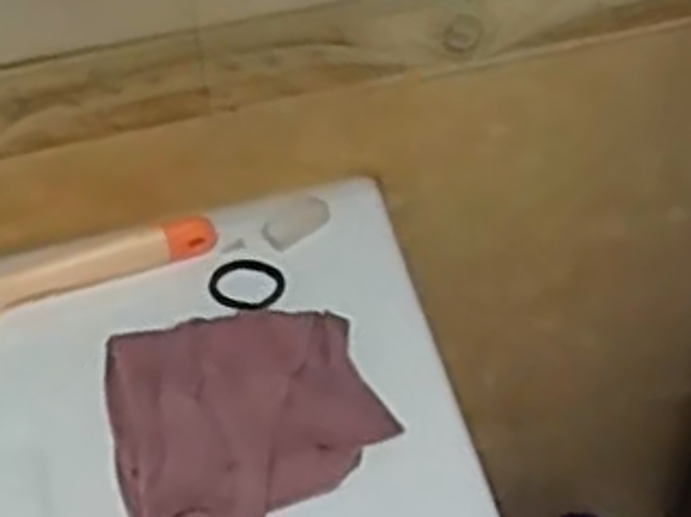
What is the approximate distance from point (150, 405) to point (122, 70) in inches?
7.02

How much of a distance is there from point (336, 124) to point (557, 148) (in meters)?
0.161

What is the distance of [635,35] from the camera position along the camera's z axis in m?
0.758

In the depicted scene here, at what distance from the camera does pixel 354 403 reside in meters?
0.681

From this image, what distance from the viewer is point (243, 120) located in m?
0.738

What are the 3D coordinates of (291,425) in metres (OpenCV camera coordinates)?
(-0.028, 0.086, 0.669)

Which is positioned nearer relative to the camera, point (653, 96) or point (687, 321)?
point (653, 96)

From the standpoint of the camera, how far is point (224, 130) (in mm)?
743

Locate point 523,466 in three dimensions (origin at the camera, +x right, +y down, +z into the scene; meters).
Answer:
(0.166, 0.194, 1.194)

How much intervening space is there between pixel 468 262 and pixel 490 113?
0.159 meters

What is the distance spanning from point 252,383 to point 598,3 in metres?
0.294

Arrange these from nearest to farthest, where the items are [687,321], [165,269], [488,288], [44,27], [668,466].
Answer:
[44,27], [165,269], [488,288], [687,321], [668,466]

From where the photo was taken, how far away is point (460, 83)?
74.7 centimetres

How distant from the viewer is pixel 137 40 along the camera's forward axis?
670 mm

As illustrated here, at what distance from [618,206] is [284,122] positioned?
0.280m

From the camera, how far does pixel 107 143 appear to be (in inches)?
28.59

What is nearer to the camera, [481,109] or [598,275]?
[481,109]

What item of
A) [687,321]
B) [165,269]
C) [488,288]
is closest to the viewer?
[165,269]

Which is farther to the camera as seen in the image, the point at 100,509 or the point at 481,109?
the point at 481,109

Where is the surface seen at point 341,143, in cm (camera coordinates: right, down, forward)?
(-0.3, -7.0, 77.2)

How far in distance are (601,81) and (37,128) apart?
1.116 feet

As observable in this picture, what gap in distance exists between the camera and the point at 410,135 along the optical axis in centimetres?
77.8

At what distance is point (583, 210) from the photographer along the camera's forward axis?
0.893 metres
